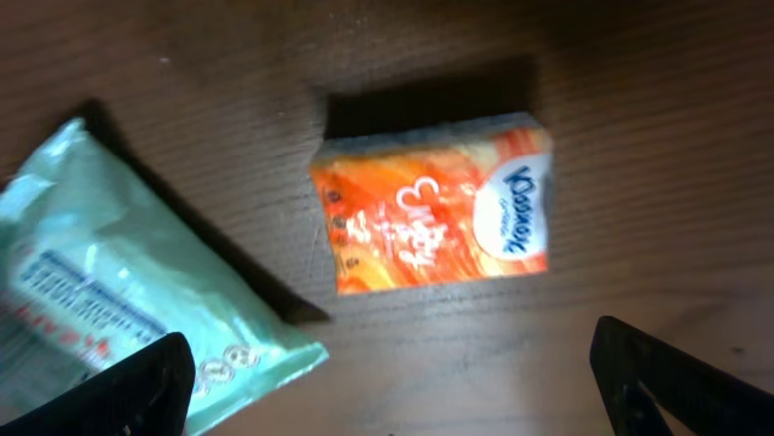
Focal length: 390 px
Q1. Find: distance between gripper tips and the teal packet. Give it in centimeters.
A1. About 10.3 centimeters.

